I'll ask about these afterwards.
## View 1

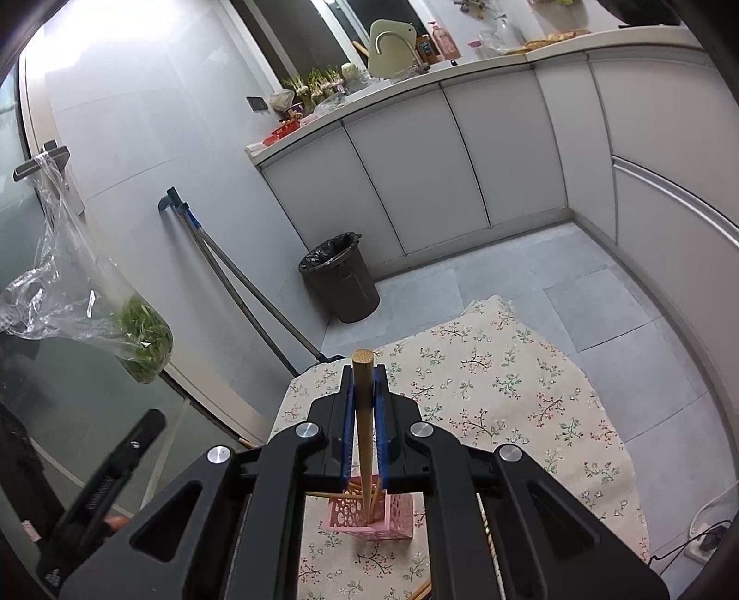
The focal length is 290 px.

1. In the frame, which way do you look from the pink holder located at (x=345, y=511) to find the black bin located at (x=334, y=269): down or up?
up
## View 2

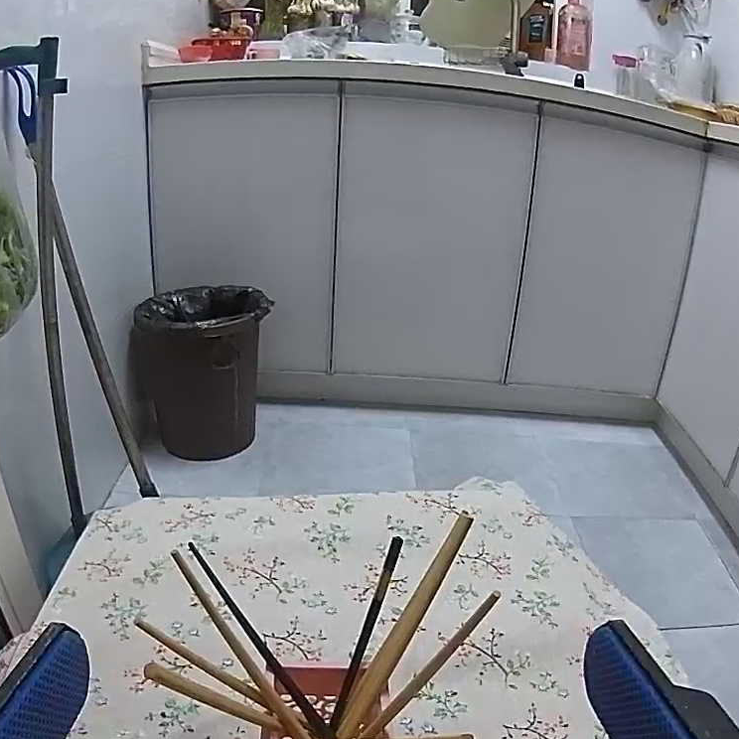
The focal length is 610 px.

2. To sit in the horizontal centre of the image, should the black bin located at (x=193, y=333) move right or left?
right
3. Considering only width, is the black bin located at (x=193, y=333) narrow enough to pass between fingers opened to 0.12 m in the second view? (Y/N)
N
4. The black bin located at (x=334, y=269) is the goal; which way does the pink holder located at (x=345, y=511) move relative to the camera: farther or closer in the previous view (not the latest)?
farther
